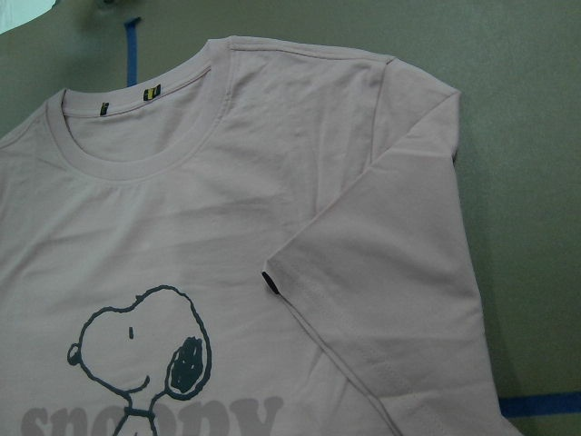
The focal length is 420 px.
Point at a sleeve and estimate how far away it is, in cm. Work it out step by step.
Position in the image: (376, 279)
Edges: (265, 280), (466, 245)
Size in the image = sqrt((466 - 265)^2 + (280 - 245)^2) = 204 px
Physical size: about 12.6 cm
Distance from the camera = focal length * physical size / size in the image = 420 * 12.6 / 204 = 25.9 cm
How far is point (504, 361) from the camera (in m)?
0.227
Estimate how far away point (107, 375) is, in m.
0.303
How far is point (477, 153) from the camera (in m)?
0.259
